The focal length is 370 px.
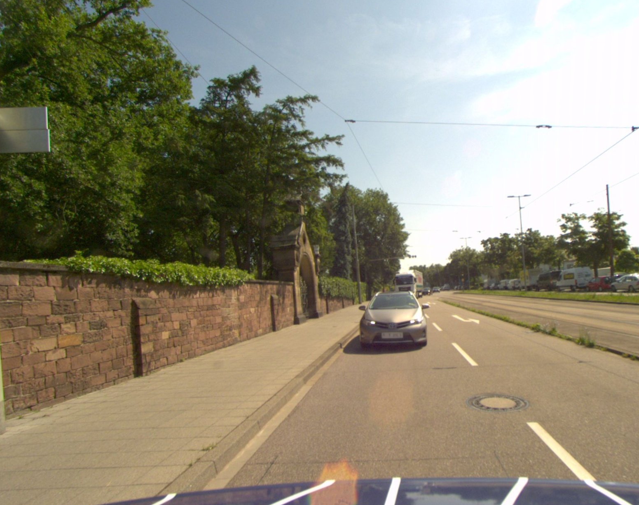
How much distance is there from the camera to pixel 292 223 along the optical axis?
1877 centimetres

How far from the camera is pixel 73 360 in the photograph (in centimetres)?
638

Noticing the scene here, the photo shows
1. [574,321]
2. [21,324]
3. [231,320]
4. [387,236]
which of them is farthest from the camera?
[387,236]

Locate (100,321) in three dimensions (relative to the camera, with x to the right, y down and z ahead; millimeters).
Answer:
(-3452, 1179, 6967)

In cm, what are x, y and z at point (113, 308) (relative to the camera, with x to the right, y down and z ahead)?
(-339, 101, 727)

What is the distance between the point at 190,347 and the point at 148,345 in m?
1.40

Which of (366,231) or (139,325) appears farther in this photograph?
(366,231)

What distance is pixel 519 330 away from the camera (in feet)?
38.4

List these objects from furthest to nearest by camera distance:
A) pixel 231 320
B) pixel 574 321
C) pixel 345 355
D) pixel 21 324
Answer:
pixel 574 321 > pixel 231 320 > pixel 345 355 > pixel 21 324

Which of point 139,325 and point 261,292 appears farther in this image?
point 261,292

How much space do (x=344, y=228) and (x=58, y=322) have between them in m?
40.2

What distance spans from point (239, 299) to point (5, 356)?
22.3 ft

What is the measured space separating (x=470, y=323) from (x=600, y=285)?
26.6m

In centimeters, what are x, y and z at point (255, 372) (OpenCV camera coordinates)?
(-119, 241, 773)

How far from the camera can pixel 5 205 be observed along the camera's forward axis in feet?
34.2

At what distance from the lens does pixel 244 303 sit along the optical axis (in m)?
12.4

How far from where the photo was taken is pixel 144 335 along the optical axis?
7.98 meters

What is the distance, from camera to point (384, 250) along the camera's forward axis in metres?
60.9

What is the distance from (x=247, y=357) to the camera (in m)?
9.77

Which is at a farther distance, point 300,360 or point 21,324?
point 300,360

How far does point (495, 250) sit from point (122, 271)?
252 feet

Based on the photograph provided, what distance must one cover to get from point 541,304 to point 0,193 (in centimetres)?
2479

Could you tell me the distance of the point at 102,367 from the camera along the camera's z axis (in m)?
6.85
